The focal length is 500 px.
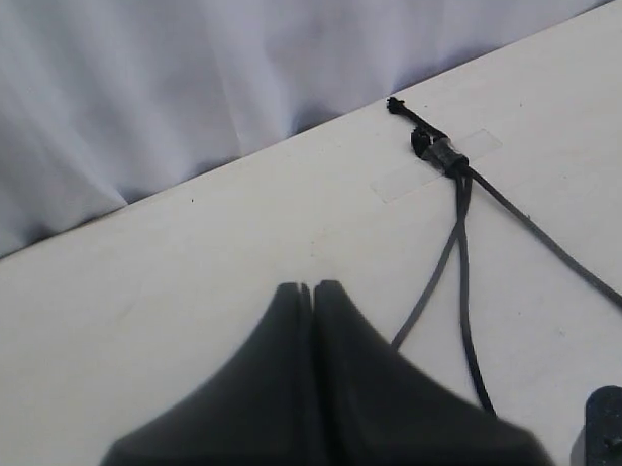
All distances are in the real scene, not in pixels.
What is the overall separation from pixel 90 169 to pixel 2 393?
20.2 centimetres

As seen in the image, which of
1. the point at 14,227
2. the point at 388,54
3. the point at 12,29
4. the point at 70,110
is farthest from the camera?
the point at 388,54

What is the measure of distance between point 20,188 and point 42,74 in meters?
0.112

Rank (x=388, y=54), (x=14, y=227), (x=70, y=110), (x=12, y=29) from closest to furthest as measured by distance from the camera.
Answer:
1. (x=12, y=29)
2. (x=70, y=110)
3. (x=14, y=227)
4. (x=388, y=54)

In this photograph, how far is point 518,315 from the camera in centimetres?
40.5

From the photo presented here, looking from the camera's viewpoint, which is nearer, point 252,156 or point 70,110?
point 70,110

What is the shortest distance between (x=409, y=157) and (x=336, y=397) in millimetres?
470

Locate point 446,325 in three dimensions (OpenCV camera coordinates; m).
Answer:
(0.110, 0.074, 0.408)

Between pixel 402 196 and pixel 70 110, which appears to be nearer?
pixel 70 110

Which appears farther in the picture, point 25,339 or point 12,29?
point 25,339

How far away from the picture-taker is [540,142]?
0.508 metres

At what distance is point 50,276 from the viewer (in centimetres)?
48.1

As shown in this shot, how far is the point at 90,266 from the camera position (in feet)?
1.583

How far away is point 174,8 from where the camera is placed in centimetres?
39.6

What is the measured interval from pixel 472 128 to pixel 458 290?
199 mm

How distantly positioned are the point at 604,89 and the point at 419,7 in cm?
22.4

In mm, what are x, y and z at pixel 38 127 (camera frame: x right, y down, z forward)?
(-221, -86, 403)

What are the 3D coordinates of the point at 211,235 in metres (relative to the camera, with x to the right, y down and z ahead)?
(-0.098, 0.002, 0.488)

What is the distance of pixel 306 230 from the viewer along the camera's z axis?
0.478 m

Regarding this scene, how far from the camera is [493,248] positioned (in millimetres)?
444

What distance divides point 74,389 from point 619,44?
67.9 cm

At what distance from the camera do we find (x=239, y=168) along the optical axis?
0.537m

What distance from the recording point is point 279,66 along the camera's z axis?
48.5 cm
